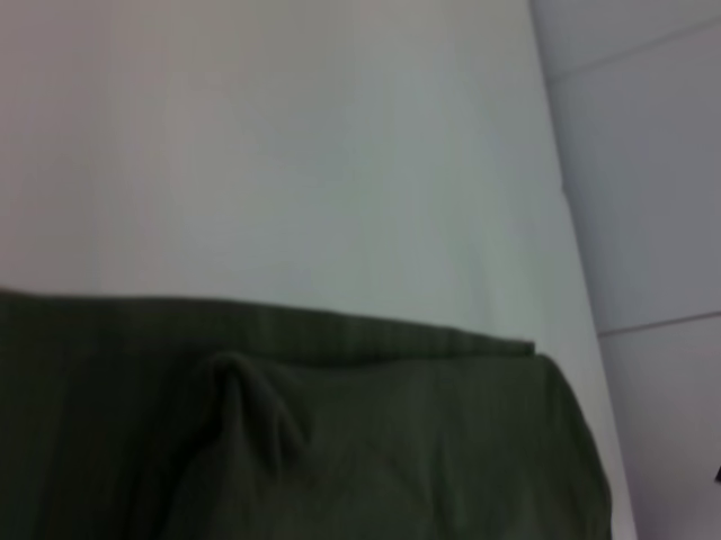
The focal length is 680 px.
Between the surface at (615, 464) and the surface at (331, 164), the distance is 59.7 cm.
Between the surface at (211, 45) and the surface at (596, 214), the distance is 74.2 cm.
Between the surface at (230, 486) and the surface at (575, 57), the distance is 92.9 cm.
The depth of the surface at (596, 214) minus the depth of the surface at (331, 164) comes out to 55.7 cm.
In this image, the depth of the surface at (575, 57) is roughly 100.0 cm.
From where the picture was taken, the surface at (211, 45) is about 31.9 cm away.
